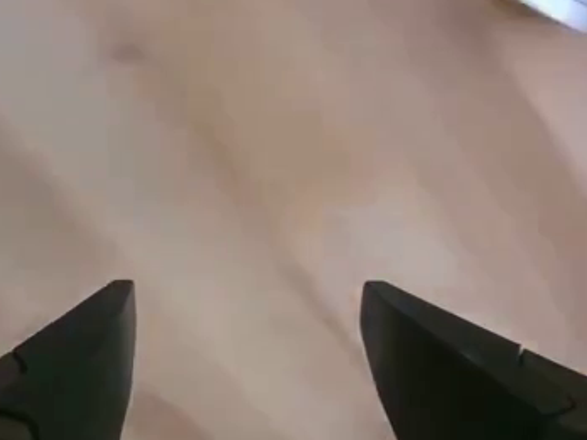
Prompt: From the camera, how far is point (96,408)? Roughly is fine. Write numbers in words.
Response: eight centimetres

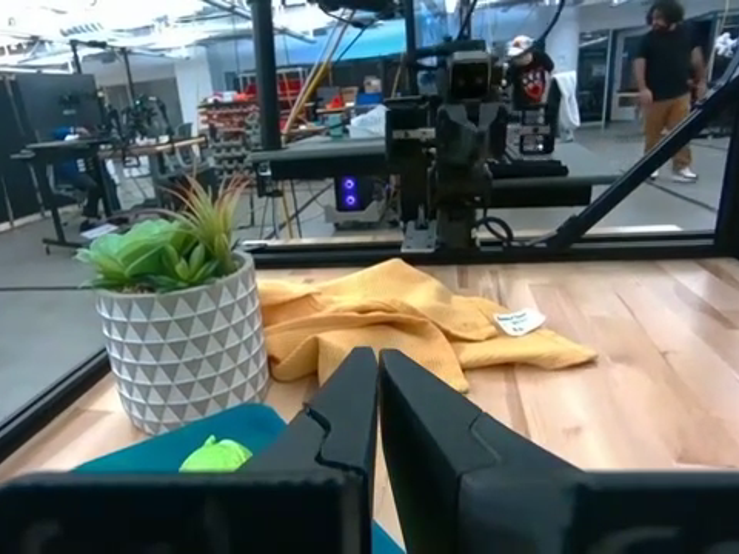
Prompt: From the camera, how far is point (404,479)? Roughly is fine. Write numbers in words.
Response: eight centimetres

